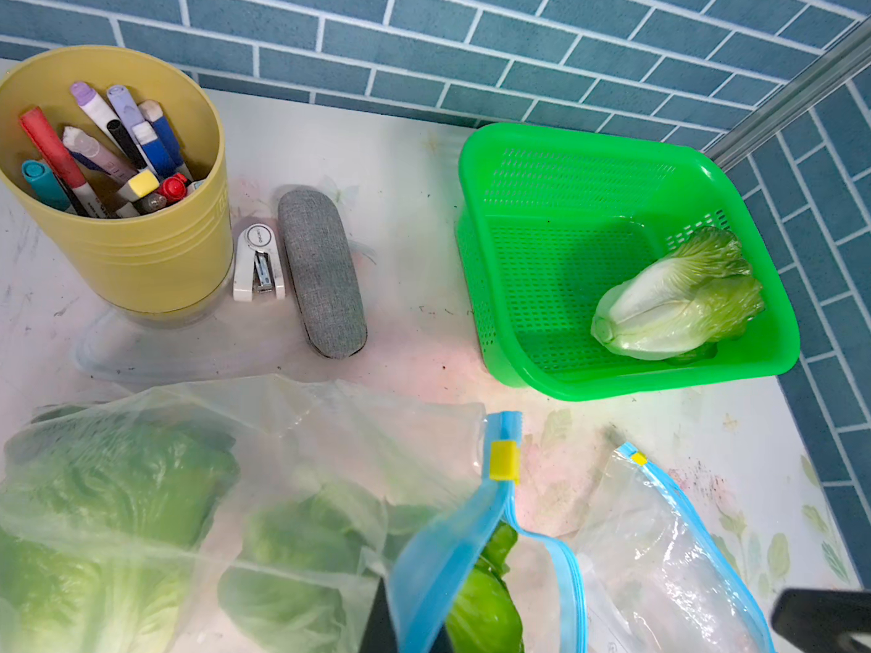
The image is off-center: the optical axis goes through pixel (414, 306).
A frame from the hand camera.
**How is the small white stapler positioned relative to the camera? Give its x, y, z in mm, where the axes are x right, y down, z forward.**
(-130, -64, 372)

